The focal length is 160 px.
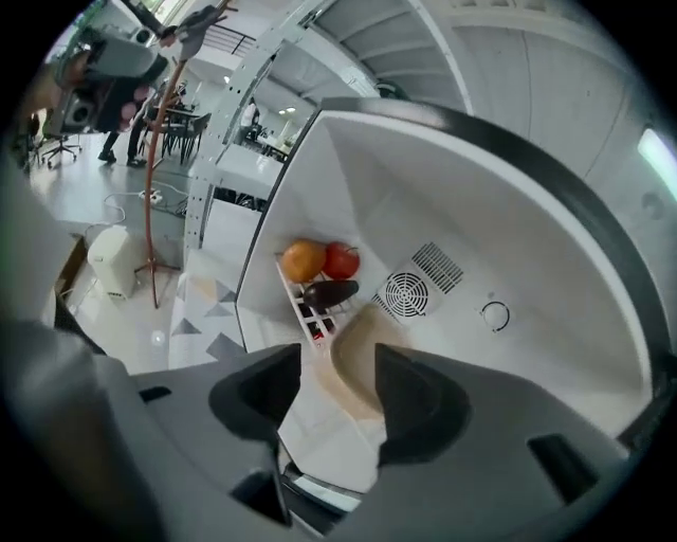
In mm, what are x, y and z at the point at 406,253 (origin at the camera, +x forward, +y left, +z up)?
(286, -128, 28)

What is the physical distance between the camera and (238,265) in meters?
0.523

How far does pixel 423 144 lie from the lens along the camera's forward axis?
3.31 inches

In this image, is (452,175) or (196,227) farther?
(196,227)

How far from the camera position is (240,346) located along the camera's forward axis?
0.322 meters

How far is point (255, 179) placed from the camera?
0.396m

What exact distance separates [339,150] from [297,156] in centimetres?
6.0

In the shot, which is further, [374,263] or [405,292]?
[374,263]

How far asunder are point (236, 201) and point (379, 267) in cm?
122.6

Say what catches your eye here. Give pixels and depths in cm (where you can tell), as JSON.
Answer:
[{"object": "round fan grille", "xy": [404, 293], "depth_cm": 27.4}, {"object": "dark aubergine", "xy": [330, 293], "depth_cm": 25.2}, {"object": "red fruit", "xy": [341, 259], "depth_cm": 30.3}, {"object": "container", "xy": [354, 338]}]

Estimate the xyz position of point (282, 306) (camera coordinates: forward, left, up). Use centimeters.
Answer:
(37.9, 13.8, -9.5)

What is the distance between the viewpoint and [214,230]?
643mm

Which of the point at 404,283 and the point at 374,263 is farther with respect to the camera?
the point at 374,263

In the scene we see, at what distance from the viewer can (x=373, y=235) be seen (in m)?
0.332

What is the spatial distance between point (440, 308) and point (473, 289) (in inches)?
2.41

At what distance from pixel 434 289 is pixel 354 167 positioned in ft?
0.786

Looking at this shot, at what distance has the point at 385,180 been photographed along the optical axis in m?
0.271

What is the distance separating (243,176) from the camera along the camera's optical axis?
1.223 ft
